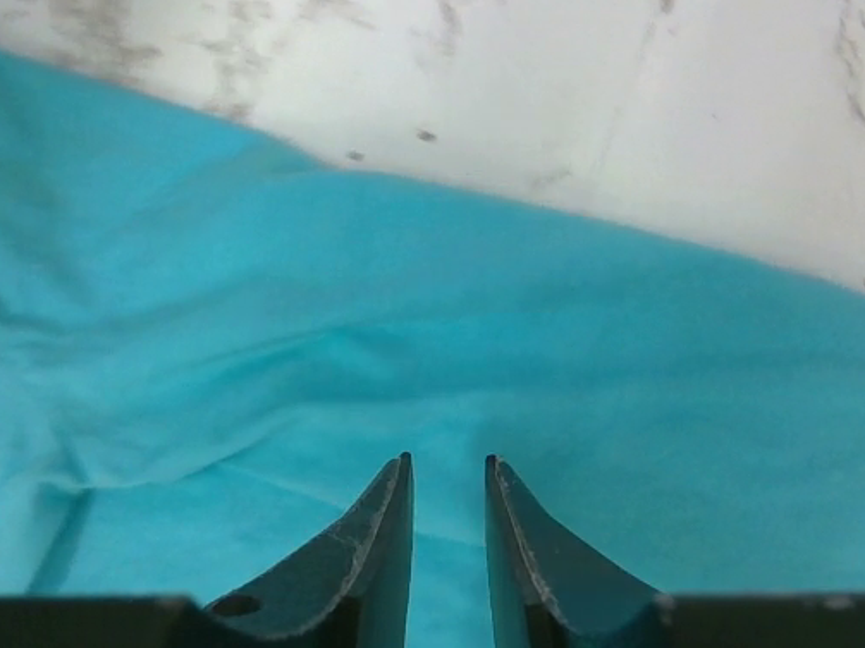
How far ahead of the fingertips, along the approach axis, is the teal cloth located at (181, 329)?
About 0.059m
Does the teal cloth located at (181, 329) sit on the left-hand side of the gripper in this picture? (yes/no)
Yes
